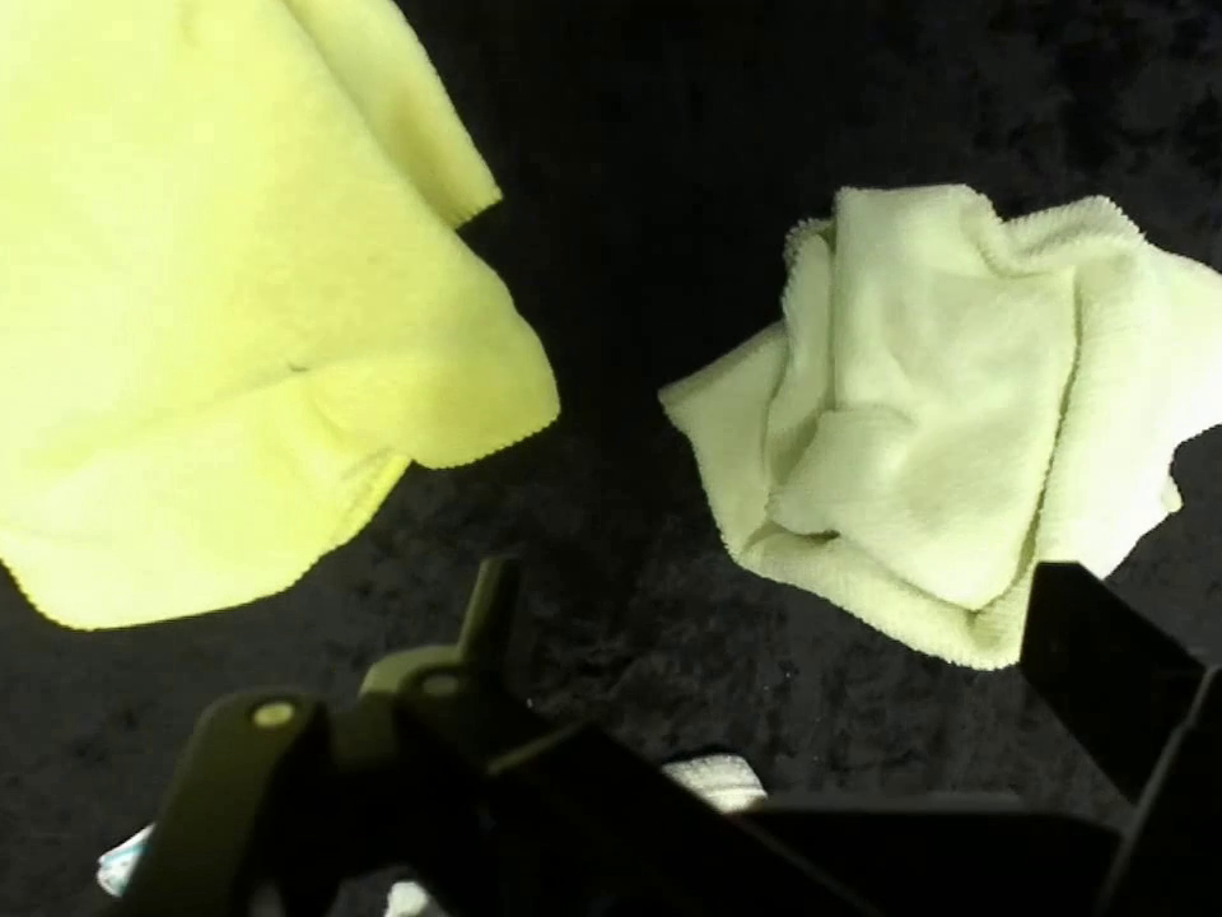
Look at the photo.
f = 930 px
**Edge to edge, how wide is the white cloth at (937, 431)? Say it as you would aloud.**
One hundred twenty-eight millimetres.

